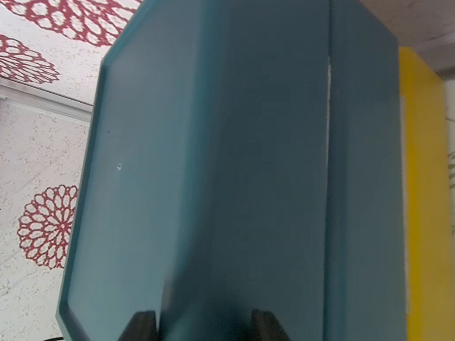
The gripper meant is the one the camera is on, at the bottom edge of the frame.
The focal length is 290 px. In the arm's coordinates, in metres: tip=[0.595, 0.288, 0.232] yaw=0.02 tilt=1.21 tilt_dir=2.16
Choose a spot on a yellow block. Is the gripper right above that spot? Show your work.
Yellow block: at (432, 286)
Spot straight below the gripper: (204, 330)
Error right in the picture: about 0.010 m
Error up in the picture: about 0.020 m
Picture right, in the arm's axes = (cos(yaw), sin(yaw)) = (cos(0.02), sin(0.02)) = (1.000, 0.020)
Picture up, in the arm's axes = (-sin(yaw), cos(yaw)) = (-0.020, 1.000)
Move = error right * picture right + error up * picture up = 0.010 * (1.000, 0.020) + 0.020 * (-0.020, 1.000) = (0.010, 0.020) m
New position = tip + move = (0.595, 0.288) + (0.010, 0.020) = (0.605, 0.308) m
Distance to move = sqrt(0.010^2 + 0.020^2) = 0.022 m
Lined up (within 0.02 m)? 0.022 >= 0.02, so no
